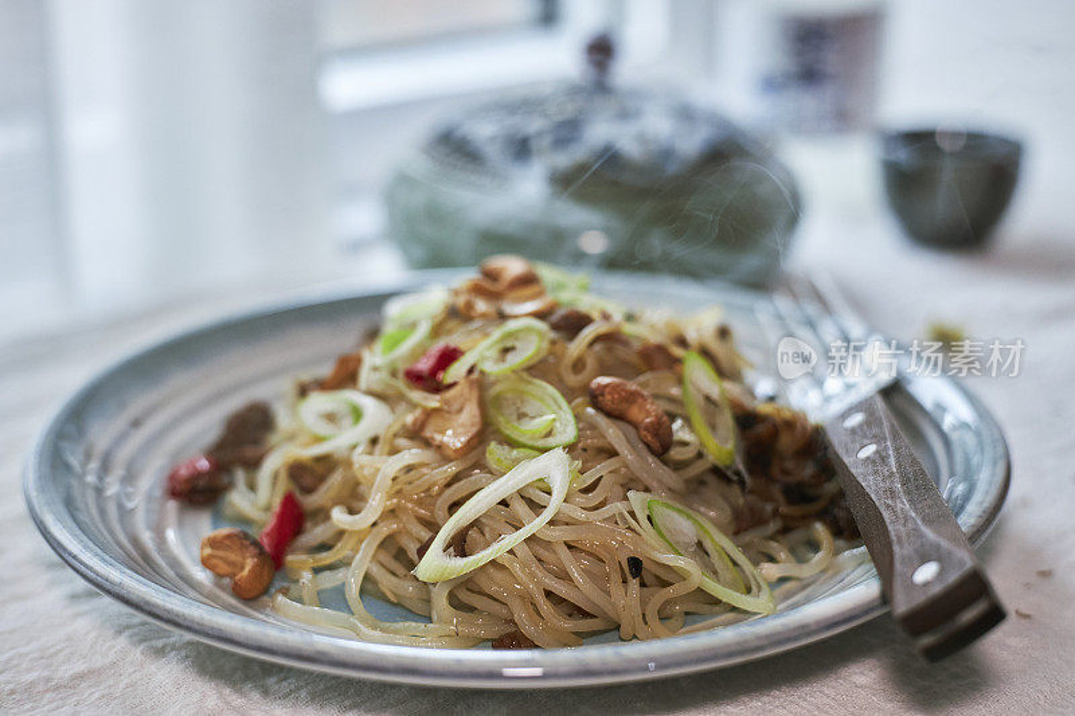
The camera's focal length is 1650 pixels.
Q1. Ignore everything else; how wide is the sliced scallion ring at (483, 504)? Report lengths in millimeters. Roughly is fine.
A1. 18 millimetres.

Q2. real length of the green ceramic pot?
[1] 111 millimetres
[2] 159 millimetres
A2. [2]

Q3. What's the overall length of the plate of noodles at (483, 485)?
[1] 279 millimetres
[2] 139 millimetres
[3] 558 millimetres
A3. [1]

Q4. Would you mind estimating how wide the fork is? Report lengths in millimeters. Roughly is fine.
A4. 20 millimetres.

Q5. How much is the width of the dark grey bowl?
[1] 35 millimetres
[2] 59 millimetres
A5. [2]

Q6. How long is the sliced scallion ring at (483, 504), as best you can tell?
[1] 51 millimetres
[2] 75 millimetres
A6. [1]

